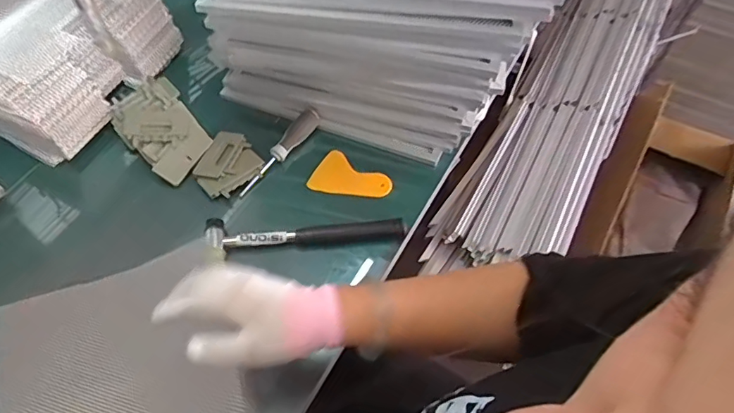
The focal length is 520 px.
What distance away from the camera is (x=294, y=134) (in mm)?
743

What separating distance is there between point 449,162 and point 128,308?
45.3 cm

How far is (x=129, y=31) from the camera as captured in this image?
730 mm

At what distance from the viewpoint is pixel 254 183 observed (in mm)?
678

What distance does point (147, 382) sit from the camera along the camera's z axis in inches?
20.60

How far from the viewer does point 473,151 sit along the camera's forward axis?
105.4 centimetres

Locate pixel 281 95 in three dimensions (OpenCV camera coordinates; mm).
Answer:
(-123, -157, 724)

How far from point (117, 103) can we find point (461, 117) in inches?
18.90

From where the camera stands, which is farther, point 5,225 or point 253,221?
point 253,221

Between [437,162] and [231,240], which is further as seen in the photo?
[437,162]

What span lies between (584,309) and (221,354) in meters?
0.287

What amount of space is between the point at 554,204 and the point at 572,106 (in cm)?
20.3

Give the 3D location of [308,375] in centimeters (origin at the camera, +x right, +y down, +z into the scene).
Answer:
(-6.6, 18.8, 56.8)

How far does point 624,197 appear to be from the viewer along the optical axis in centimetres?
111.9

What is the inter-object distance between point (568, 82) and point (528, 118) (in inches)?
3.38

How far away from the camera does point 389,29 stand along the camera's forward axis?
21.41 inches

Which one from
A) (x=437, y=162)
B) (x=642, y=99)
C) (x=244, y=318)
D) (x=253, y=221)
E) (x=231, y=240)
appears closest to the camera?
(x=244, y=318)

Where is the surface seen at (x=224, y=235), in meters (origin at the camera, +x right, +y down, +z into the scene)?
(-0.177, 0.036, 0.623)

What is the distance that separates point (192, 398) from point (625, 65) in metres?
0.913

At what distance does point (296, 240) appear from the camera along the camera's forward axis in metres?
0.629

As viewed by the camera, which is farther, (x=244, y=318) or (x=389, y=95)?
(x=389, y=95)

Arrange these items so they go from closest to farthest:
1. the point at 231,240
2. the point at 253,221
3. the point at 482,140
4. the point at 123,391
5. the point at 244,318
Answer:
the point at 244,318 → the point at 123,391 → the point at 231,240 → the point at 253,221 → the point at 482,140

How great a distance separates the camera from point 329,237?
0.634m
